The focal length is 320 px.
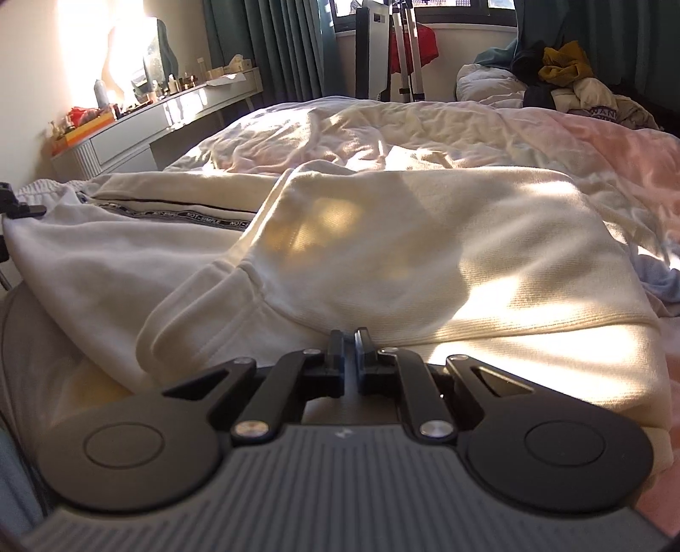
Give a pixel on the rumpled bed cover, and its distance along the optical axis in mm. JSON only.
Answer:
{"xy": [383, 128], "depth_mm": 493}

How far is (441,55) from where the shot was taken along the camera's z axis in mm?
1286

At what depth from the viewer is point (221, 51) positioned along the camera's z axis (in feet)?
5.310

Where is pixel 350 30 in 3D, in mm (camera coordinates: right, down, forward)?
(28, -1286, 1395)

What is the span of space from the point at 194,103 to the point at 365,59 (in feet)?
2.997

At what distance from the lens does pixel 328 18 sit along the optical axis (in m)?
1.336

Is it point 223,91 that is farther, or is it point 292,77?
point 292,77

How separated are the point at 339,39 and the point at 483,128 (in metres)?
1.477

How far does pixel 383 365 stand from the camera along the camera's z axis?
94 millimetres

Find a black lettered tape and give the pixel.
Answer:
[187, 217]

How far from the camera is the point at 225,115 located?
6.009 ft

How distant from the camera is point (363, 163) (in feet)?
1.301

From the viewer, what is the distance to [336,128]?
49.2 cm

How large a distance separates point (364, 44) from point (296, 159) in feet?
2.132

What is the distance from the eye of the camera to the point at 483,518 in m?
0.033

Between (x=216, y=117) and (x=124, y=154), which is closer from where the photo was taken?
(x=124, y=154)

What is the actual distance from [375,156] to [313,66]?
4.827ft

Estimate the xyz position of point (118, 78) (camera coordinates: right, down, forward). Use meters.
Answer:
(-1.164, -0.957, 1.096)

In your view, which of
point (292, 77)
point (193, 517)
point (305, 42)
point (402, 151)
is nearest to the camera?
point (193, 517)

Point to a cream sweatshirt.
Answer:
[383,246]
